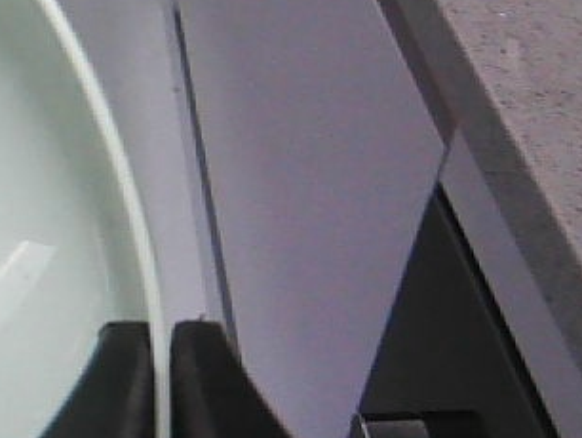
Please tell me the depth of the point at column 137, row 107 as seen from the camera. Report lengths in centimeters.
Somewhere near 178.0 cm.
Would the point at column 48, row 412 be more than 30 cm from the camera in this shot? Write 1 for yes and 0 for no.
0
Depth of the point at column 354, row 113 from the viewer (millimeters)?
Its depth is about 763 mm.
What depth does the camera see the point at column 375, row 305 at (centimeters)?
I'd say 72.7 cm.
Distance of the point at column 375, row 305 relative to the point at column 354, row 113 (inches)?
The distance is about 6.1 in.
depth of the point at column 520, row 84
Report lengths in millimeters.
It's roughly 534 mm from the lens.
